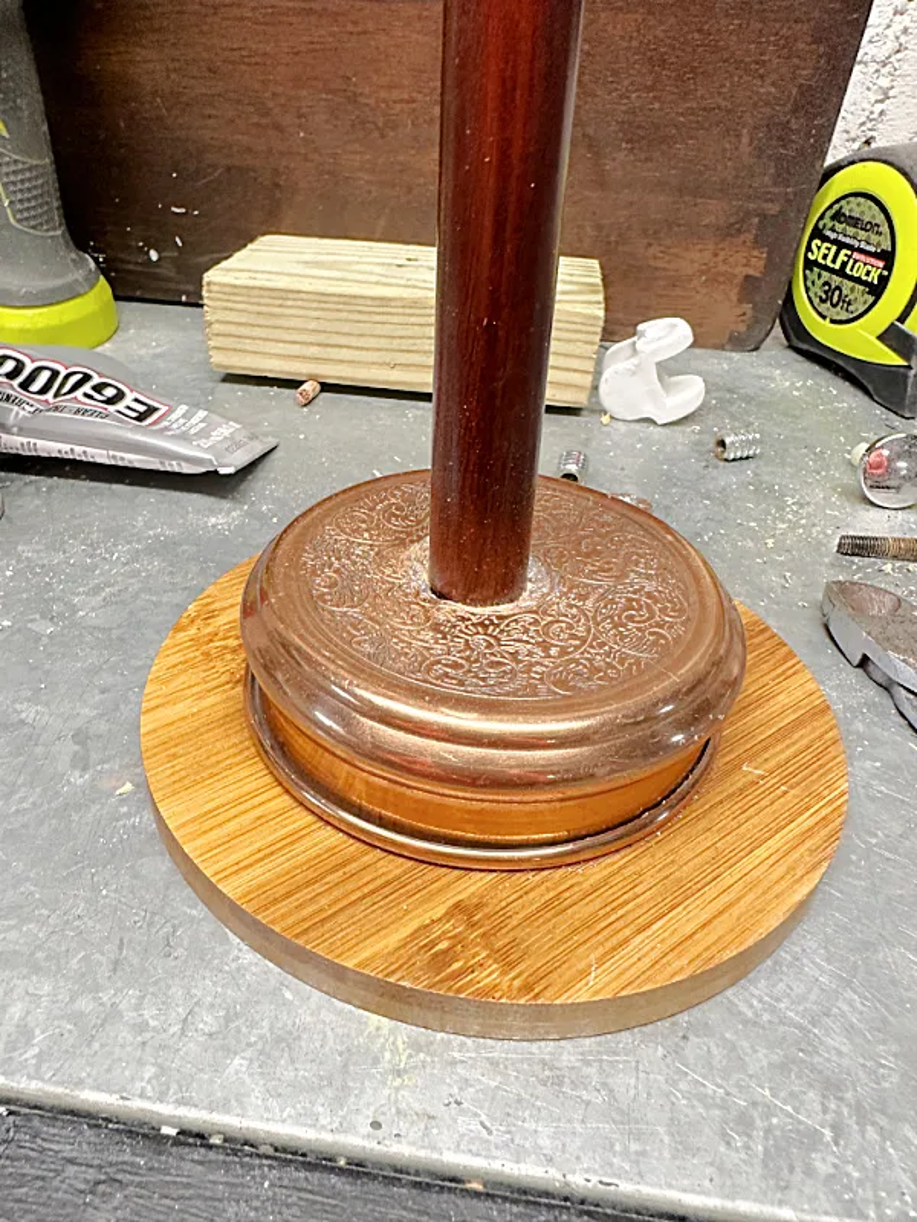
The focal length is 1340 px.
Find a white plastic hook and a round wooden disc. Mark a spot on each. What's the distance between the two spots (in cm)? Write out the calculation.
White plastic hook: at (645, 378), depth ≈ 50.3 cm
Round wooden disc: at (483, 915), depth ≈ 29.3 cm
Difference across the image ≈ 16.7 cm
Depth difference = 50.3 - 29.3 = 21.0 cm
Distance = sqrt(difference across the image^2 + depth difference^2) = sqrt(16.7^2 + 21.0^2) = 26.8 cm
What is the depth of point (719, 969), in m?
0.288
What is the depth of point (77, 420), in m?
0.444
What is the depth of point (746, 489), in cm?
46.7
